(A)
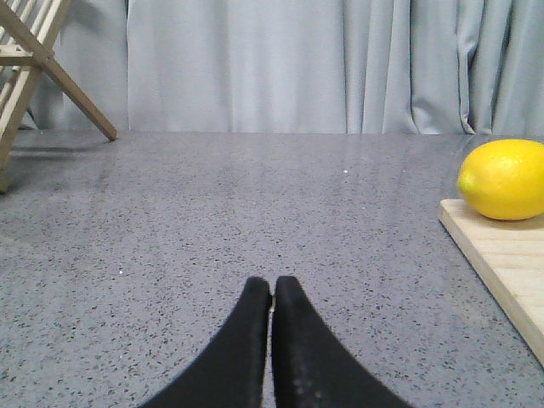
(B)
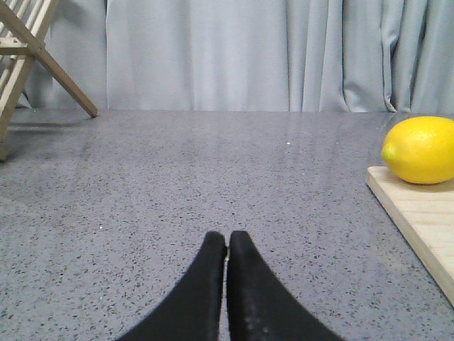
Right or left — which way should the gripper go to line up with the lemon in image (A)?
Right.

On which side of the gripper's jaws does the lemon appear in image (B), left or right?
Right.

